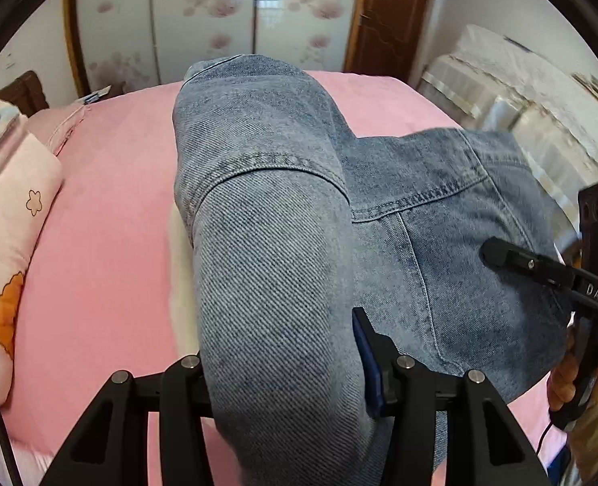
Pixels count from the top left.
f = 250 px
### Depth reading at the spot at [479, 389]? Reply in plain English.
Somewhere near 2.0 inches.

### Please identify which of the spot at [251, 319] and the spot at [270, 46] is nearest the camera. Reply in plain English.
The spot at [251, 319], it seems.

### Work out whether the spot at [405, 285] or the spot at [408, 373] is the more distant one. Reply in plain English.
It would be the spot at [405, 285].

### Depth check: which is nearer the camera, the spot at [398, 62] or the spot at [94, 312]? Reply in plain English.
Pretty sure it's the spot at [94, 312].

### If you measured straight from the spot at [270, 46] to the spot at [405, 285] with a ruler, what would you get? Reply in plain English.
~72.1 inches

